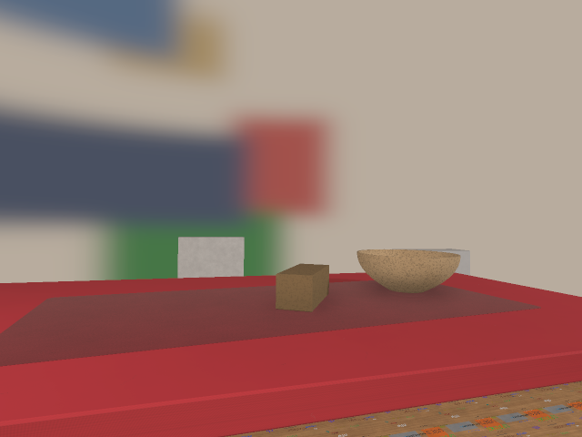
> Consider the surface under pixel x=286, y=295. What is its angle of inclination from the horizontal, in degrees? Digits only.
90
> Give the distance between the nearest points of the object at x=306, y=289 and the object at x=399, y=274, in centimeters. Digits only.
7
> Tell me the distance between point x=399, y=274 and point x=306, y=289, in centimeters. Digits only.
19
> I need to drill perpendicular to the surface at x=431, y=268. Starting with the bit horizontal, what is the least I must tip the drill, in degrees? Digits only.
20
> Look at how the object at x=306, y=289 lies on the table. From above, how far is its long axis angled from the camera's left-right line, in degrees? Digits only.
74
